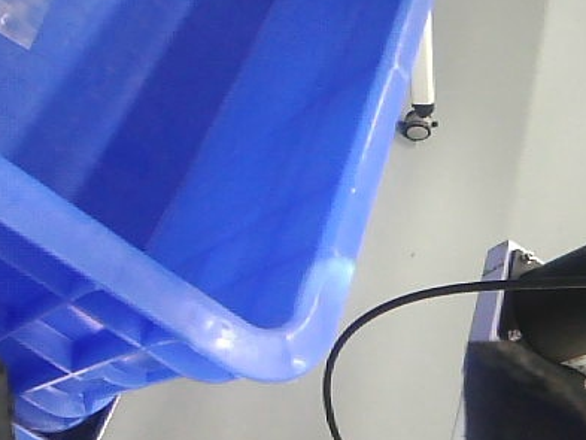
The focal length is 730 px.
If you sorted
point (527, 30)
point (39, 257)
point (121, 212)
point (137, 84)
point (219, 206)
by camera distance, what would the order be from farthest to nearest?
1. point (527, 30)
2. point (137, 84)
3. point (121, 212)
4. point (219, 206)
5. point (39, 257)

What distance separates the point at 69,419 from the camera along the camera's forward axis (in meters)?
0.30

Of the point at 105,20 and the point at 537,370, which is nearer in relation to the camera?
the point at 537,370

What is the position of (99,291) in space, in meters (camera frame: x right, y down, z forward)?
(-0.054, 0.020, 0.198)

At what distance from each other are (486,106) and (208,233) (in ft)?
5.65

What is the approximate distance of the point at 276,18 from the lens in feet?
1.58

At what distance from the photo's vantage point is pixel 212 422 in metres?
1.17

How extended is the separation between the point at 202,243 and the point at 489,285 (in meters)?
0.26

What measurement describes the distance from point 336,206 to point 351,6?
0.516ft

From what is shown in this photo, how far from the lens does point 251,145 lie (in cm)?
36.0

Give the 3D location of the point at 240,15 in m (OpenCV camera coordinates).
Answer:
(-0.035, -0.137, 0.490)

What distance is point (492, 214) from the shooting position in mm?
1782

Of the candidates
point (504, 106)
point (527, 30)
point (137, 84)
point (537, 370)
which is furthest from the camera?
point (527, 30)

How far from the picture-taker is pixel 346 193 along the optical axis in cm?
24.8

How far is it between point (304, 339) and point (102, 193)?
0.20 metres

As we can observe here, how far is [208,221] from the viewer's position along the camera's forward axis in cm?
33.9

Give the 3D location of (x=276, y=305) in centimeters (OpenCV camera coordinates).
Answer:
(-0.5, 2.7, 22.9)

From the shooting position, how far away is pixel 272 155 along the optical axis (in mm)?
324

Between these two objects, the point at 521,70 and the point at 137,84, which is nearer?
the point at 137,84

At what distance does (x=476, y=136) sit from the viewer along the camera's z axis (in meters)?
1.87

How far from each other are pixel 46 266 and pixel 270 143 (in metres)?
0.16

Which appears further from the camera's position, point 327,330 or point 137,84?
point 137,84

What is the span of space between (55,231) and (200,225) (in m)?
0.17
